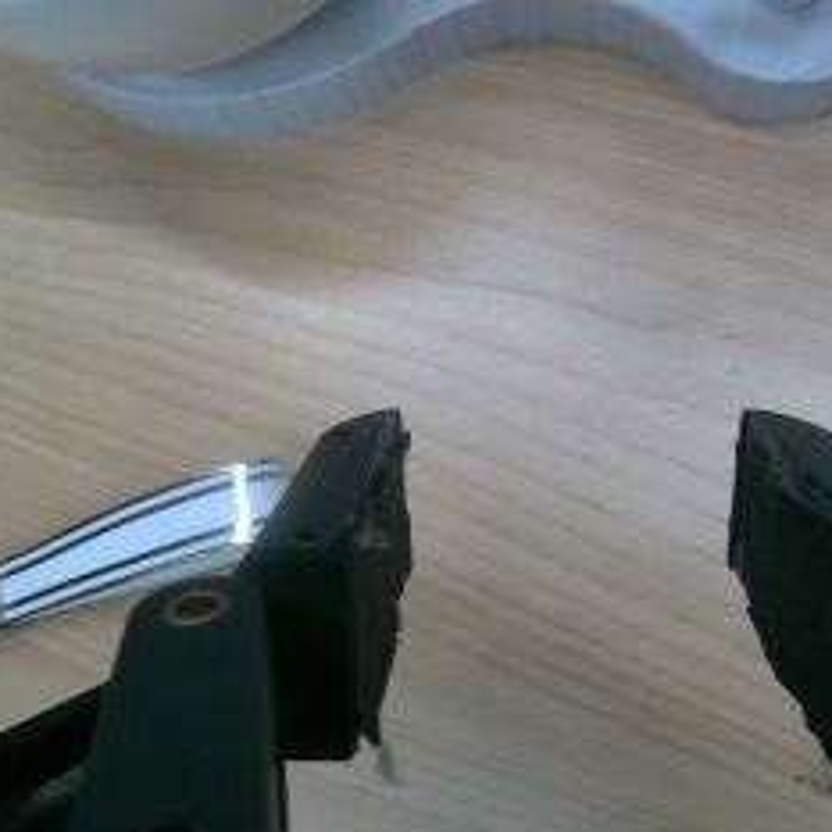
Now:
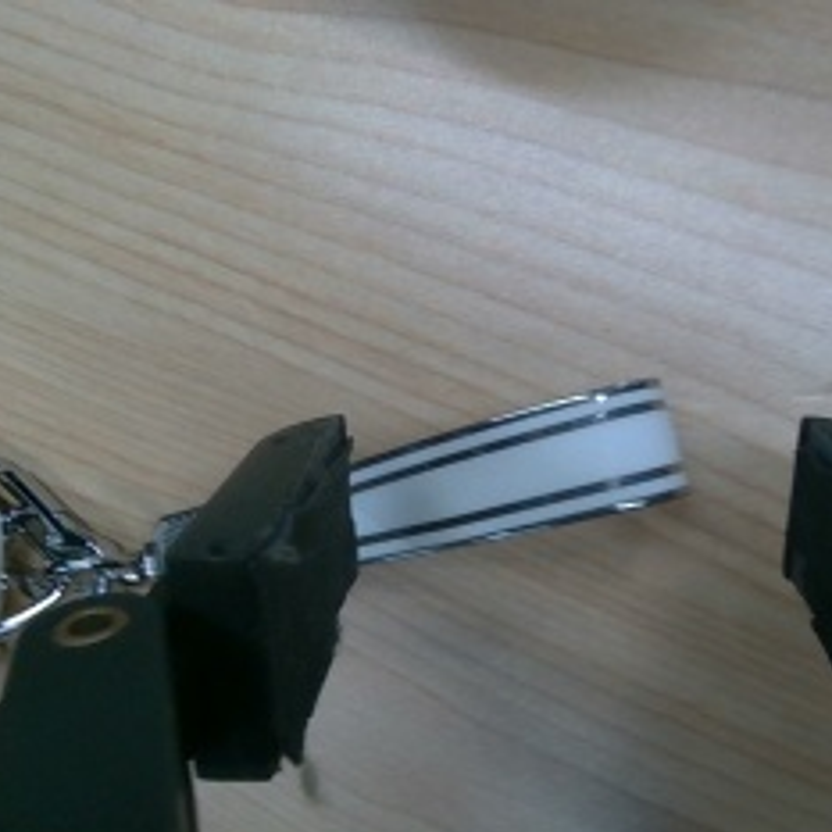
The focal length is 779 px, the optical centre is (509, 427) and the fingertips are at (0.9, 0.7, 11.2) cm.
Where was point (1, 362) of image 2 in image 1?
out of view
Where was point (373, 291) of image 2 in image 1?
[111, 408]
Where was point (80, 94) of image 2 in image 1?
out of view
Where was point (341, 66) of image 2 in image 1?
[95, 253]
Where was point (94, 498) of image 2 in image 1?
out of view
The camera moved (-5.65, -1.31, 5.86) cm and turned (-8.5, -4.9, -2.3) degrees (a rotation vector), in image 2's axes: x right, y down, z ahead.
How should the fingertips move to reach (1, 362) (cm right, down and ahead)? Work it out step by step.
Match in image 1: out of view, so can't triangulate
Depth by eye ≈ 15.2 cm
Right of the camera = (x − centre x) × depth ÷ focal length = (1 − 509) × 15.2 ÷ 779 = -9.9 cm
Down from the camera = (y − centre y) × depth ÷ focal length = (362 − 427) × 15.2 ÷ 779 = -1.3 cm
Offset = (right, down, depth) − fingertips = (-9.9, -1.3, 15.2) − (0.9, 0.7, 11.2) = (-10.8, -2.0, 4.0) cm
Between the fingers? no
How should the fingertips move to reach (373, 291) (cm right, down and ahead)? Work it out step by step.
Match in image 1: (111, 408)
Lens distortion: small
With the camera's turn undone = (111, 408) rotated by (8.5, 4.9, 2.3) degrees = (190, 280)
Parallax in x = 190 − 373 = -183 px
Pixels from centre = 190 − 509 = -319 px
Depth = (focal length × move right − pixels from centre × move ahead) ÷ parallax = (779 × (-5.65) − (-319) × 5.86) ÷ (-183) = (-4401.35 − (-1869.34)) ÷ (-183) = -2532.01 ÷ (-183) = 13.8 cm
Right of the camera = (x − centre x) × depth ÷ focal length = (373 − 509) × 13.8 ÷ 779 = -2.4 cm
Down from the camera = (y − centre y) × depth ÷ focal length = (291 − 427) × 13.8 ÷ 779 = -2.4 cm
Offset = (right, down, depth) − fingertips = (-2.4, -2.4, 13.8) − (0.9, 0.7, 11.2) = (-3.3, -3.1, 2.6) cm
Between the fingers? no
